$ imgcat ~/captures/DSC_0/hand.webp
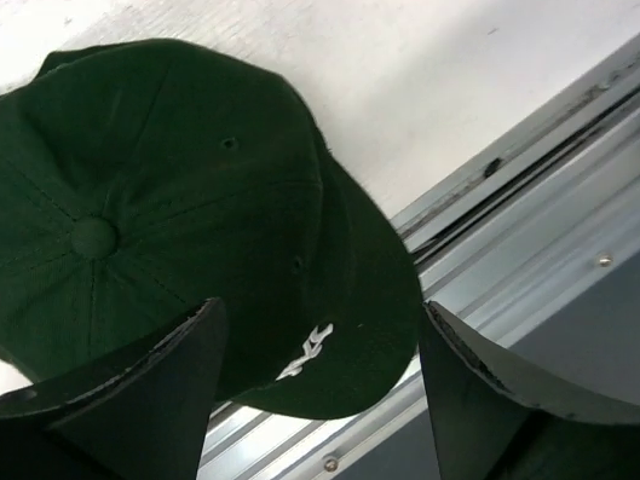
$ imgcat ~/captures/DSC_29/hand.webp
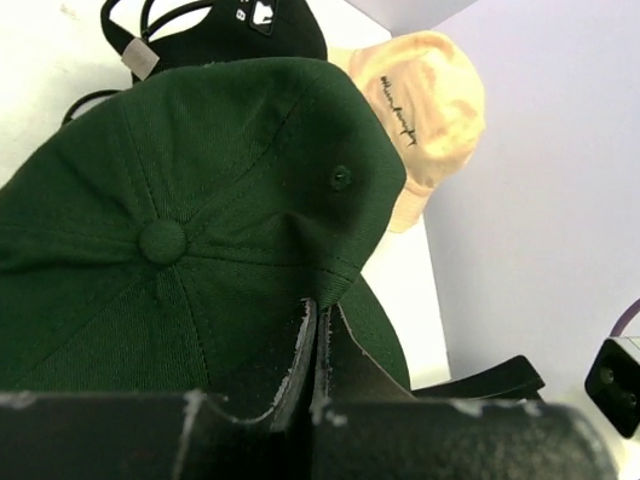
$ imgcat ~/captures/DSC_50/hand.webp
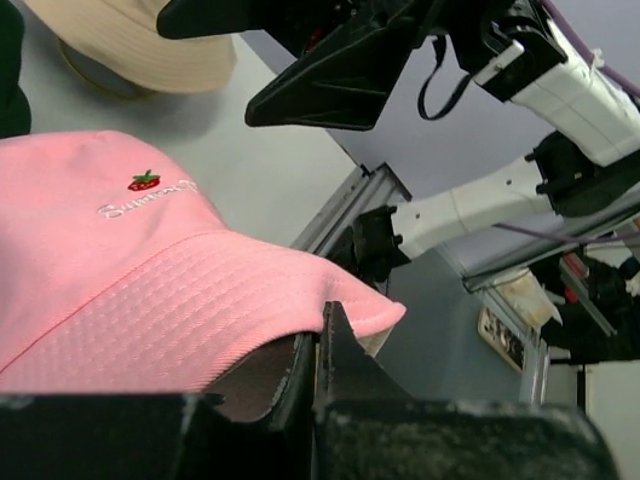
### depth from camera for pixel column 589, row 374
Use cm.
316.4 centimeters

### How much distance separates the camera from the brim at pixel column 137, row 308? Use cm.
12.4 centimeters

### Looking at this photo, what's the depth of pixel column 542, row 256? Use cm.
85.7 centimeters

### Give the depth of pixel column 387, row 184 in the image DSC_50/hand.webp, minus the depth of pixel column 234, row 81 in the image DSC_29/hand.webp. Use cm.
77.5 centimeters

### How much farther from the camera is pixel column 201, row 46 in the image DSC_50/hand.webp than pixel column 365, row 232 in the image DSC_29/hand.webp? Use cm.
39.9 centimeters

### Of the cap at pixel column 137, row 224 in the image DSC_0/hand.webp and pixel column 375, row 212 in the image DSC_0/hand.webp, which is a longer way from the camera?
Pixel column 375, row 212 in the image DSC_0/hand.webp

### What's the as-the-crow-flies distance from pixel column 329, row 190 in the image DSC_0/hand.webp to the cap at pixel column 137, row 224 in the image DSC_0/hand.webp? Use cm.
10.3 centimeters

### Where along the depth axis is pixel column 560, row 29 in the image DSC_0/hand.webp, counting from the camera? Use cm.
28.4 centimeters

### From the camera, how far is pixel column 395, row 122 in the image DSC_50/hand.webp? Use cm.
91.1 centimeters

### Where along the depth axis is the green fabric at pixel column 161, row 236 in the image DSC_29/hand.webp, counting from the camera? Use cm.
16.5 centimeters

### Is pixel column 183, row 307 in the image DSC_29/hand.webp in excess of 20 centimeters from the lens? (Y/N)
N

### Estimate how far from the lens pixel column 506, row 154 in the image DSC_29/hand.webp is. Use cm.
85.5 centimeters

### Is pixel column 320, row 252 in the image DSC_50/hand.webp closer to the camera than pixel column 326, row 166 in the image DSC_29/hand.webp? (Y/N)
N

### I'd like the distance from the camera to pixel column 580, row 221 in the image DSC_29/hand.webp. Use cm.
76.0 centimeters

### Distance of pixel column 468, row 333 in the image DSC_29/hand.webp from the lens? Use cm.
87.9 centimeters

